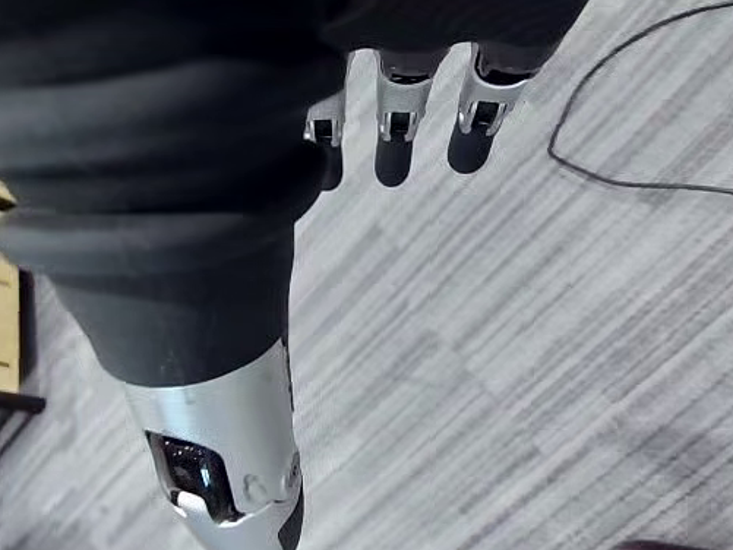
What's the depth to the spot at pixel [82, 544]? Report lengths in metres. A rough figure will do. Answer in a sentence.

In camera coordinates, the spot at pixel [82, 544] has a depth of 0.93 m.

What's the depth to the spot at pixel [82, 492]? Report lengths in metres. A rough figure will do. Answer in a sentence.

In camera coordinates, the spot at pixel [82, 492] has a depth of 1.00 m.

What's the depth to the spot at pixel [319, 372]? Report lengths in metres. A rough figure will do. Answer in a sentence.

In camera coordinates, the spot at pixel [319, 372] has a depth of 0.80 m.

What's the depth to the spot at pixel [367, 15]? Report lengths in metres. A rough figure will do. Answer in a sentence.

In camera coordinates, the spot at pixel [367, 15] has a depth of 0.06 m.

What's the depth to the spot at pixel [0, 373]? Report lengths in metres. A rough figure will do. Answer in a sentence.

In camera coordinates, the spot at pixel [0, 373] has a depth of 1.32 m.

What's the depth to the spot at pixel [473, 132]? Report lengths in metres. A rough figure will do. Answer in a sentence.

In camera coordinates, the spot at pixel [473, 132] has a depth of 0.16 m.

